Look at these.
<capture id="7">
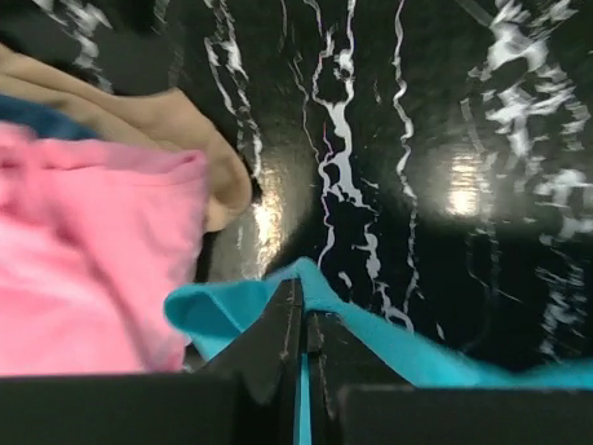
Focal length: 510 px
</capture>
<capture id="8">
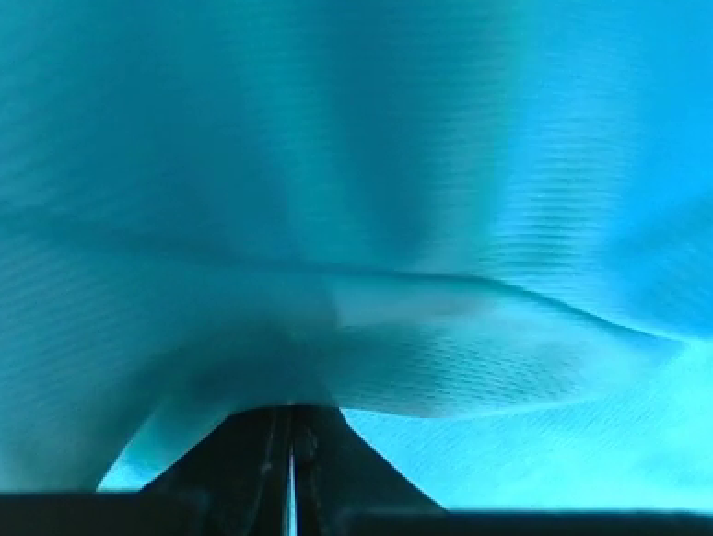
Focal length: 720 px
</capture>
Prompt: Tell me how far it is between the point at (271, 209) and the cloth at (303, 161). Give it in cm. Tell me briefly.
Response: Approximately 0.9 cm.

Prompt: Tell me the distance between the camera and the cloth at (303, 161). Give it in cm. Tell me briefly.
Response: Looks like 10.5 cm.

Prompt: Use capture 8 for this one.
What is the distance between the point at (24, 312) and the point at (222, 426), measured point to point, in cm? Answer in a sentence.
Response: The distance is about 3.8 cm.

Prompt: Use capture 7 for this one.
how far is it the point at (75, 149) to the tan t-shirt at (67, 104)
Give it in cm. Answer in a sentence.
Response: My estimate is 6.3 cm.

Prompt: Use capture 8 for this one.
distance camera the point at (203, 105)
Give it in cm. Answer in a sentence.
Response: The depth is 9.8 cm.

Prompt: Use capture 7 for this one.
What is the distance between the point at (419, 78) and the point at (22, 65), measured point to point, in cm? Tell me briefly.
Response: Around 23.1 cm.

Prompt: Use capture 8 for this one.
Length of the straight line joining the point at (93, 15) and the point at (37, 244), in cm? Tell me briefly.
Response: Best guess: 3.5 cm.

